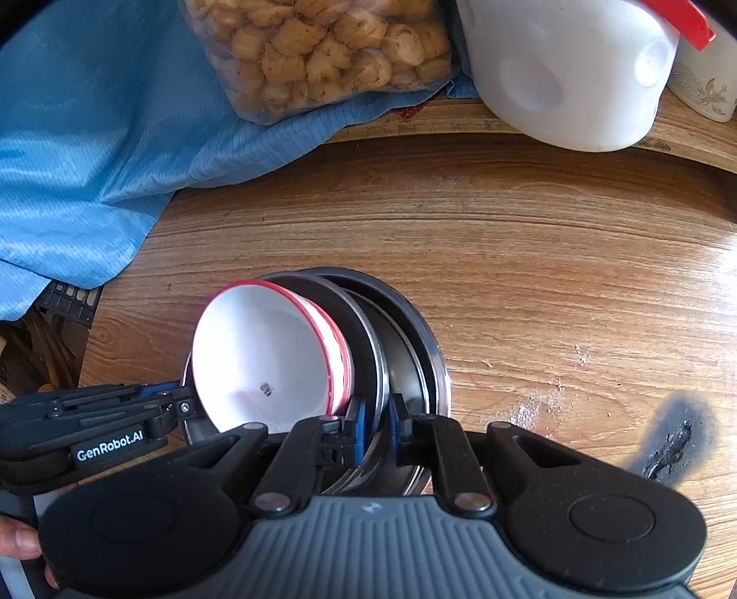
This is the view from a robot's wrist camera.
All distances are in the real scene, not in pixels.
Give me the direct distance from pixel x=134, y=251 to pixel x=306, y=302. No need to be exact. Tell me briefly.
Close to 352 millimeters.
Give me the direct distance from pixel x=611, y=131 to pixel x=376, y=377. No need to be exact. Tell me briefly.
Close to 158 millimeters.
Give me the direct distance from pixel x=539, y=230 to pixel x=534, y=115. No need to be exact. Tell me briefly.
Close to 90 millimeters.
